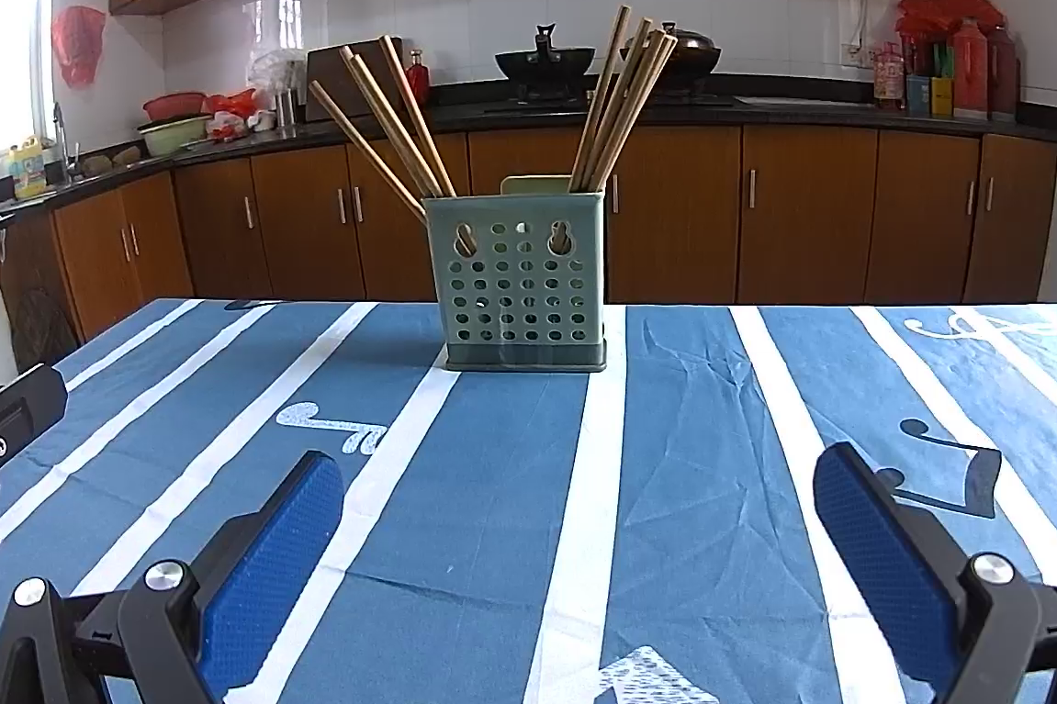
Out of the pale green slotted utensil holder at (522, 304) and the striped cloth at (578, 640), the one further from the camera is the pale green slotted utensil holder.
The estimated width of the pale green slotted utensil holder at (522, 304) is 12.7 cm.
